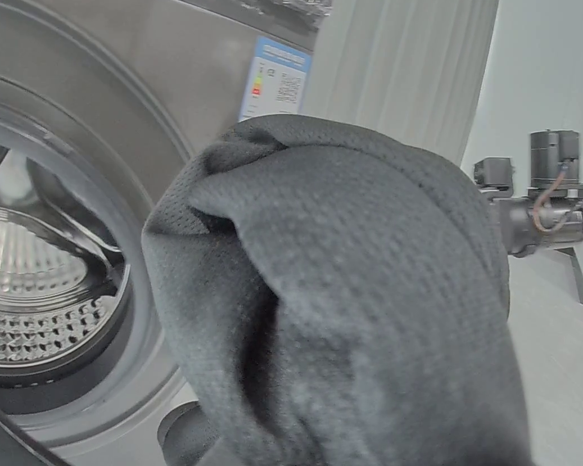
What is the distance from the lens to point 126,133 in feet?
0.669

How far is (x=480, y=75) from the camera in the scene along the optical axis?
171.5 cm

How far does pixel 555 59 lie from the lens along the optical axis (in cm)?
132.5

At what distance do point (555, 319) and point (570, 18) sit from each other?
7.142 feet

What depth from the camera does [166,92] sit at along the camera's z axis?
0.200 m

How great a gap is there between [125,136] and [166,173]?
0.150ft

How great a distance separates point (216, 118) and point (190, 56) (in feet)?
0.183

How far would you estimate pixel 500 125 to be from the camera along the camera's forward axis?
1.799m

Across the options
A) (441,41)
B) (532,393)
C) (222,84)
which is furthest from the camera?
(441,41)

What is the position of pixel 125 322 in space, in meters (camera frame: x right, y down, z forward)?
(-0.183, 0.104, 0.316)

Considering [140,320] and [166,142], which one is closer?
[166,142]

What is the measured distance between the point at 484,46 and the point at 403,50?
1288mm

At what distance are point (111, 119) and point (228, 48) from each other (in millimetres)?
105

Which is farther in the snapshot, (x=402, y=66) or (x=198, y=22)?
(x=402, y=66)

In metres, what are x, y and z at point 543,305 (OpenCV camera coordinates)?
(1.204, 0.446, 1.135)

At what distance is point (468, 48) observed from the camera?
137.2 cm

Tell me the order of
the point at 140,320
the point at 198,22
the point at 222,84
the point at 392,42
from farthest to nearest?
the point at 392,42, the point at 140,320, the point at 222,84, the point at 198,22

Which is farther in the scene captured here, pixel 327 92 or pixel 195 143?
pixel 327 92

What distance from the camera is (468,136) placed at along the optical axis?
1.996 metres

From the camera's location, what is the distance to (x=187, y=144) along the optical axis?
0.233m

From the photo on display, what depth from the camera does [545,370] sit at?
2.506ft

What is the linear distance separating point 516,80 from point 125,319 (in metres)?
2.594

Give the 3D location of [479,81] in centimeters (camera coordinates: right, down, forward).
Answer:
(144.2, -113.1, 173.7)
